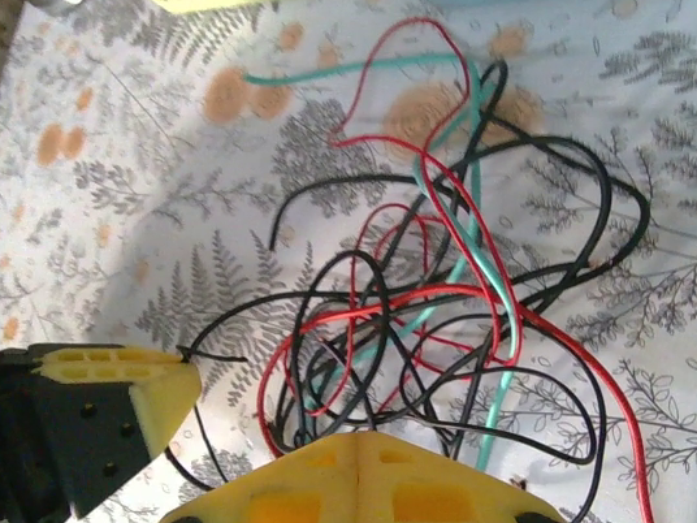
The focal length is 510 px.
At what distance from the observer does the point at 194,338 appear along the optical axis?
0.305 m

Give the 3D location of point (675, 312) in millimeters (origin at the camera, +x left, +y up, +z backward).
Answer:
(-117, -18, -180)

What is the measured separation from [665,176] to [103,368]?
9.27 inches

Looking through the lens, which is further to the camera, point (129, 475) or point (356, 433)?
point (129, 475)

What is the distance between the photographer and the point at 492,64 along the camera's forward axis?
23.7 cm

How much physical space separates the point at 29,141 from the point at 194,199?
252 millimetres

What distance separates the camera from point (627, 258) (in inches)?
7.54

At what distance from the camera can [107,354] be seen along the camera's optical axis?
0.227 m

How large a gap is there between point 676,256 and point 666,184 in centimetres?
2.8

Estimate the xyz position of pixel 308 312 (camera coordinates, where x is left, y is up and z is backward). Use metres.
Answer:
(0.020, -0.027, -0.263)

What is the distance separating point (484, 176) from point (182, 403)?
0.168m

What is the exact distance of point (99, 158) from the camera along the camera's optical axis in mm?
399

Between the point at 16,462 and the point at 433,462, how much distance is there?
0.591 ft

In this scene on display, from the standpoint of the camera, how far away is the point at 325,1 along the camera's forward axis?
0.991 feet

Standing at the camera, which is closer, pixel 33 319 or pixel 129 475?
pixel 129 475

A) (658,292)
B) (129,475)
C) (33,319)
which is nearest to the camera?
(658,292)

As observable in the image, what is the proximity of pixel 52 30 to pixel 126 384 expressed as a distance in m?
0.444

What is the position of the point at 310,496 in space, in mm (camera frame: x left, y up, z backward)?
(5, -33, -71)

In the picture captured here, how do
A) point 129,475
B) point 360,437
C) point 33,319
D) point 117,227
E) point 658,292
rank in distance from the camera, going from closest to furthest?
point 360,437 → point 658,292 → point 129,475 → point 117,227 → point 33,319

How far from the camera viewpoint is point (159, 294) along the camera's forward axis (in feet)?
1.080

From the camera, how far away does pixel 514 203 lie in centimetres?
21.9

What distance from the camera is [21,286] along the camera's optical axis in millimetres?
425

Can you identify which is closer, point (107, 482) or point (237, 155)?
point (107, 482)
